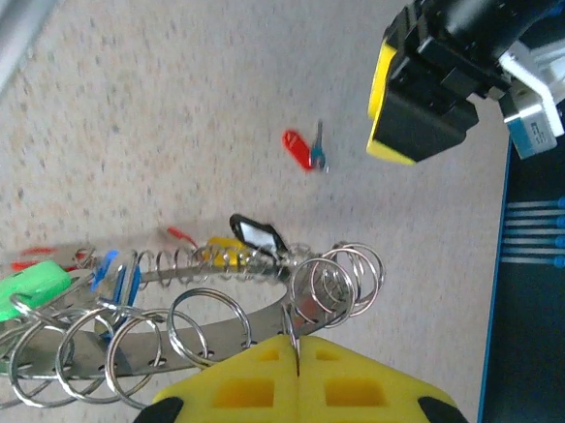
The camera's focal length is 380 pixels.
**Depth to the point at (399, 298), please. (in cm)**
47.2

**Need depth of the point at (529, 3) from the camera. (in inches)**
7.4

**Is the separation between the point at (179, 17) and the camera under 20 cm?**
no

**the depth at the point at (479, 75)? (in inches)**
8.3

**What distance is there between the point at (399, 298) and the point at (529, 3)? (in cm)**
35.7

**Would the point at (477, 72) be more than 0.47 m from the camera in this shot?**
no

